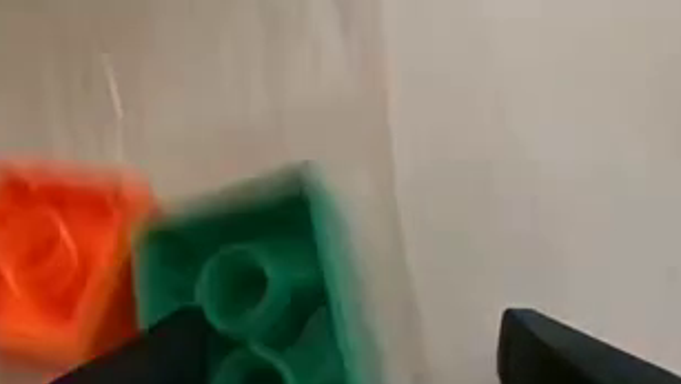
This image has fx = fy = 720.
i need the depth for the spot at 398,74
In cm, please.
It's 15.6 cm away.
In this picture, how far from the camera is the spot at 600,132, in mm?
Looks like 143 mm.
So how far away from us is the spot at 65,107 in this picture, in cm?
It's about 16.2 cm away.
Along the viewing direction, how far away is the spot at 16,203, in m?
Roughly 0.133 m from the viewpoint.
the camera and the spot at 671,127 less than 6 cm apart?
no
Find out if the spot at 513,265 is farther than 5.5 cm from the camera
yes
